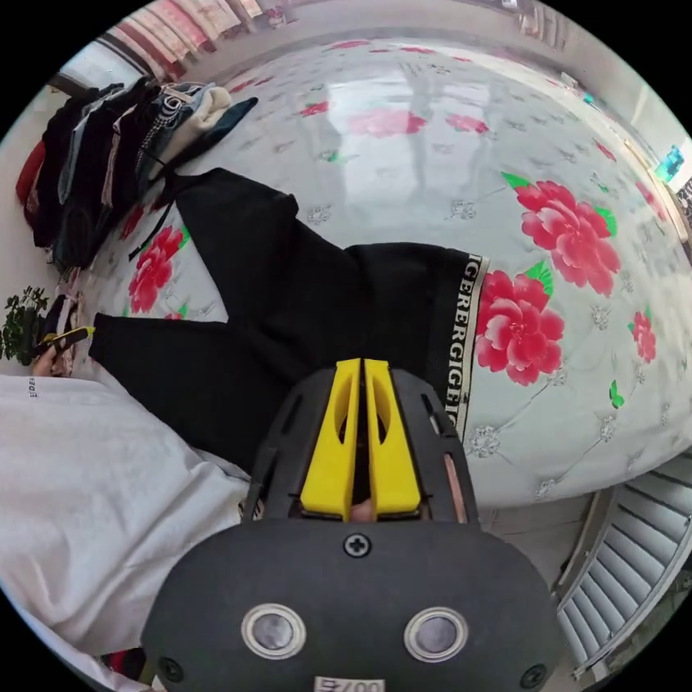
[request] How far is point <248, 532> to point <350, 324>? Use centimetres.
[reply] approximately 23.3 cm
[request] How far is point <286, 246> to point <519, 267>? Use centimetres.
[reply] approximately 31.6 cm
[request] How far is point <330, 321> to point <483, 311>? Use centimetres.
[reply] approximately 18.4 cm
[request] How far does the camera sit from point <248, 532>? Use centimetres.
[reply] approximately 4.2 cm
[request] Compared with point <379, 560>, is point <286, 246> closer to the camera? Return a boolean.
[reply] false
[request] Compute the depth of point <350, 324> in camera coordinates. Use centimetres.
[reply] approximately 26.2 cm
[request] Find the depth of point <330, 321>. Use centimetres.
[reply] approximately 26.6 cm
